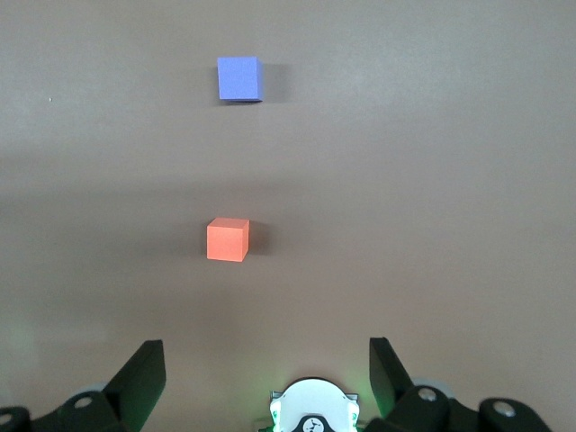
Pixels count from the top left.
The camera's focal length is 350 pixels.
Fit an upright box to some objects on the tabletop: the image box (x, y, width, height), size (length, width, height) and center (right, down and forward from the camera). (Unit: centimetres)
- orange cube: [207, 218, 42, 44], [6.8, 6.6, 6.1], [-10.2, 3.7, 63.0] cm

